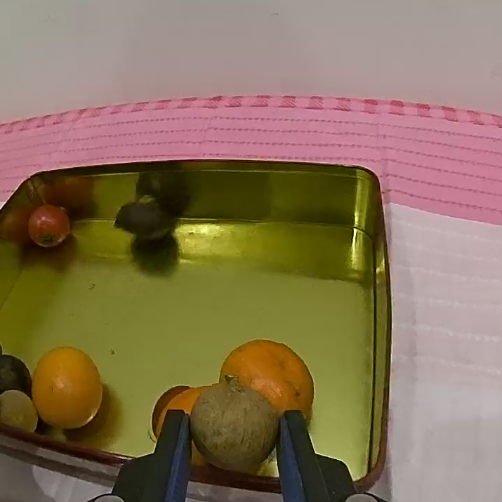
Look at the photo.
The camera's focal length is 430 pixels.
Which side of the small tan round fruit located at (232, 420), right or left from the camera's view, is farther from the red fruit located at (49, 223) for a hand to reach in? Return JSON.
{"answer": "right"}
Would cropping away the left half of the photo leave the red fruit located at (49, 223) in it? Return JSON.
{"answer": "no"}
Moving straight from the camera at a steady speed, which of the red fruit located at (49, 223) or the small tan round fruit located at (232, 420) would be reached later? Return JSON.
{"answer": "the red fruit"}
